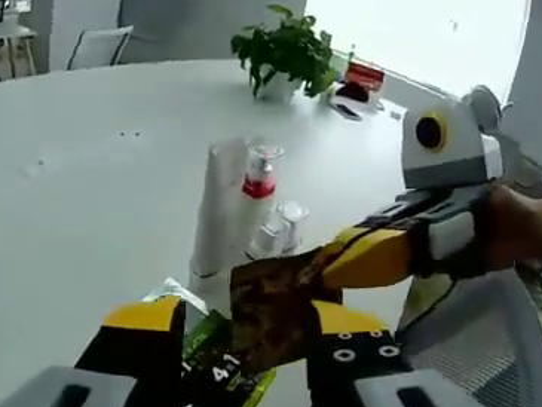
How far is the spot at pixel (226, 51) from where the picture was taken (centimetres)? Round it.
267 cm
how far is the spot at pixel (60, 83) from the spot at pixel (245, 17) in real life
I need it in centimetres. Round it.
217 cm
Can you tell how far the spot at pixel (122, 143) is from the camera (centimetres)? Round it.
58 cm
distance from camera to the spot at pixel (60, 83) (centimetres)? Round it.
77 cm
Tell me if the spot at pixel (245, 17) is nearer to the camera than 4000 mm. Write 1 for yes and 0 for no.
1
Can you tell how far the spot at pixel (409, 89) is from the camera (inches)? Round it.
85 in
